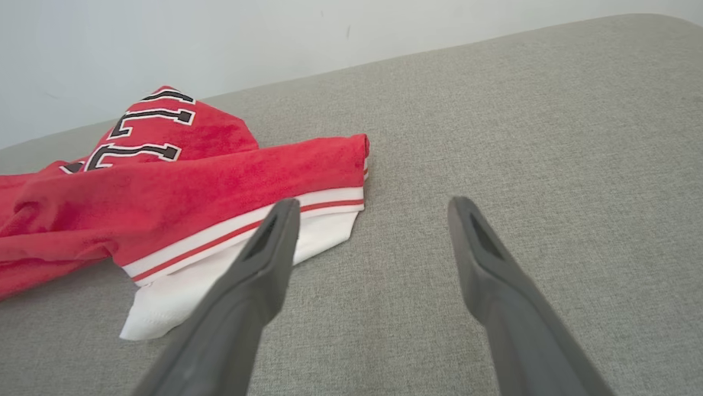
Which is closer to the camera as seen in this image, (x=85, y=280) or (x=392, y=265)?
(x=392, y=265)

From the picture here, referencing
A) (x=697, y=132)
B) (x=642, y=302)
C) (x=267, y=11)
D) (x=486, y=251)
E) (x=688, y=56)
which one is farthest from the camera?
(x=267, y=11)

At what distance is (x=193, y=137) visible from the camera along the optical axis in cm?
27.5

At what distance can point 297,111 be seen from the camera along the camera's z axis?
376mm

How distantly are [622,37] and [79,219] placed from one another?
0.51 metres

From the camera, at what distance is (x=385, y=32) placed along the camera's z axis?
0.58m

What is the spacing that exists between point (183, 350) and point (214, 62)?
650mm

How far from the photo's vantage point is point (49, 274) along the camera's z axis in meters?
0.26

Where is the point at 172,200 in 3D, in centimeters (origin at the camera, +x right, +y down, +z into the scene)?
(-10.7, 0.1, 23.6)

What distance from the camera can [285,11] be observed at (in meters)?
0.57

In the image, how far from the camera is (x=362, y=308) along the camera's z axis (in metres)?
0.21

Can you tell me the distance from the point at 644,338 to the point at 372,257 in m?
0.14

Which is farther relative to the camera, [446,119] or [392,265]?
[446,119]

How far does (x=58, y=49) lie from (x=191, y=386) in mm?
785

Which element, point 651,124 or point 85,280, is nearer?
point 651,124

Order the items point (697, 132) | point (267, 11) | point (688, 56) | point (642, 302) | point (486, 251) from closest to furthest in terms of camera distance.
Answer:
point (486, 251) → point (642, 302) → point (697, 132) → point (688, 56) → point (267, 11)

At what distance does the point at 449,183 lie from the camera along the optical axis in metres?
0.25

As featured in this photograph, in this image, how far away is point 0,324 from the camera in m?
0.27

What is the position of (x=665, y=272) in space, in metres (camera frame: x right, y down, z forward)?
(0.164, 0.040, 0.182)

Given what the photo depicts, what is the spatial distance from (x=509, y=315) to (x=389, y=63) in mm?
399

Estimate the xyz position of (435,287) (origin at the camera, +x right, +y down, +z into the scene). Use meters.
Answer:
(0.047, 0.050, 0.210)

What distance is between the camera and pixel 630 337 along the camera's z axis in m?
0.17

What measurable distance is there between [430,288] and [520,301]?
0.14 meters
